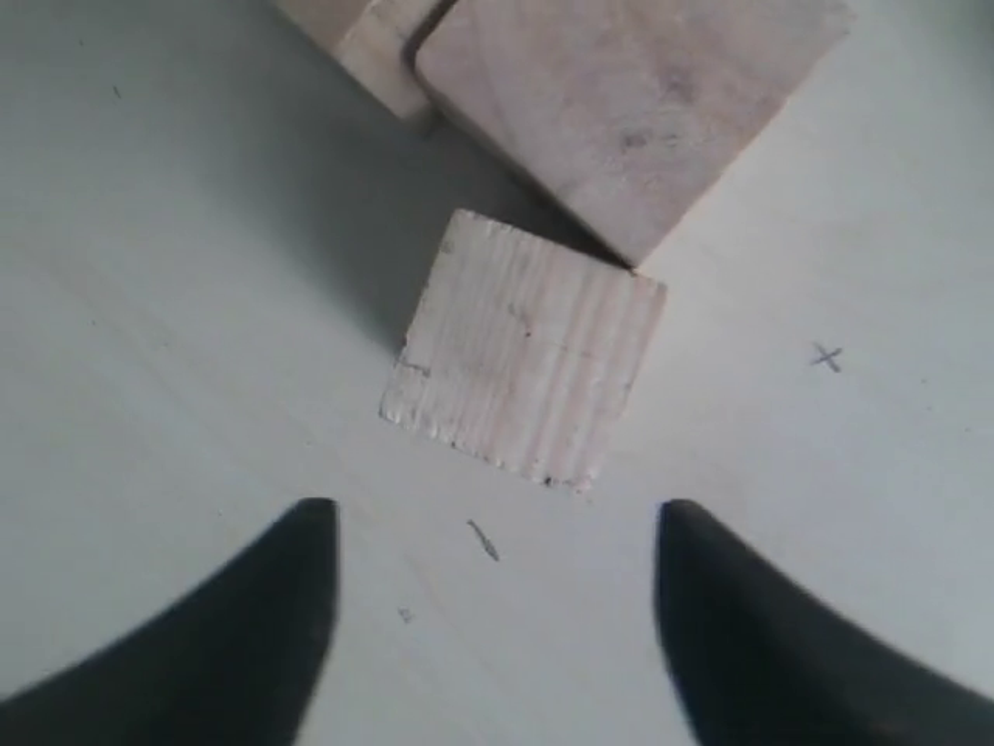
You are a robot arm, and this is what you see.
Question: Is a small pencil cross visible?
Answer: Yes

